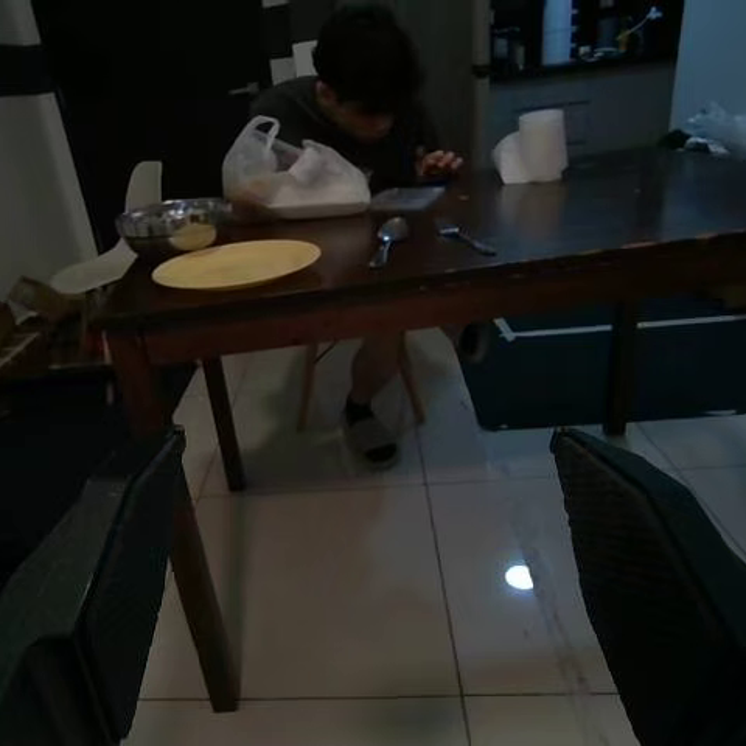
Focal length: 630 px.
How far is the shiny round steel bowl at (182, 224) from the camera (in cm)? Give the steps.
Real size ≈ 15.3 cm
Edge pixels: (125, 240), (230, 212)
Size in pixels = sqrt((230 - 125)^2 + (240 - 212)^2) = 109 px
Distance from the camera = focal length * real size / size in pixels = 630 * 15.3 / 109 = 88.4 cm
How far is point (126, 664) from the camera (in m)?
0.08
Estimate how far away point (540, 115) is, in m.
1.06
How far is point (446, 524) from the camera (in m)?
1.27
